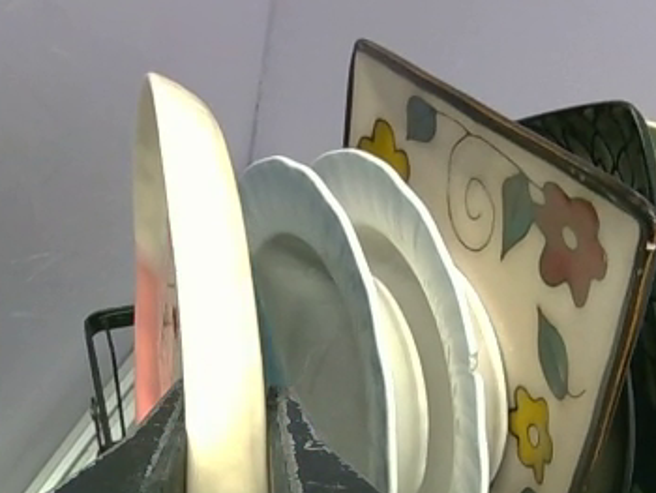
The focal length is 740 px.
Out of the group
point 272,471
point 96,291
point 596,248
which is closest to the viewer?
point 272,471

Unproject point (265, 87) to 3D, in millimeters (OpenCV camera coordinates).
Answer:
(-64, -158, 748)

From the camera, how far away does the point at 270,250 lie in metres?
0.34

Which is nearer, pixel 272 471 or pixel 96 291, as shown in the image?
pixel 272 471

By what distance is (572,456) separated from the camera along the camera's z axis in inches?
9.57

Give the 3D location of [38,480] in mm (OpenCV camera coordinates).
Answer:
(-243, 196, 584)

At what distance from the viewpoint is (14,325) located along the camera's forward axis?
464 millimetres

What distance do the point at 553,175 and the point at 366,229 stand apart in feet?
0.28

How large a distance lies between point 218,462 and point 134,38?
0.41 meters

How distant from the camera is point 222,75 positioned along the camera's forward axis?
2.080ft

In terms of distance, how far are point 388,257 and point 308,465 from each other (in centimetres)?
19.4

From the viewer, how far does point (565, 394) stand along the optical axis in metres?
0.25

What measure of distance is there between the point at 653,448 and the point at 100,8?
1.187 feet

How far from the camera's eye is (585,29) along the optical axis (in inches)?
23.05

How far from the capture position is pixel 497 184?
272 millimetres

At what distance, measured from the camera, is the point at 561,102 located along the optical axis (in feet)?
2.07

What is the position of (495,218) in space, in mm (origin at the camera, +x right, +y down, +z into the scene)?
(62, -10, 280)

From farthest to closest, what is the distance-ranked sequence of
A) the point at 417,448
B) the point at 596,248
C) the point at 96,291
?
1. the point at 96,291
2. the point at 417,448
3. the point at 596,248

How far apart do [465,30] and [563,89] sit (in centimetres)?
9.2

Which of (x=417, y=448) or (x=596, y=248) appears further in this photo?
(x=417, y=448)

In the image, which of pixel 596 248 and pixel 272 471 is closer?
pixel 272 471

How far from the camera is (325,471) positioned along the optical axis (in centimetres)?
9.4

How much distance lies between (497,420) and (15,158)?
0.29 metres
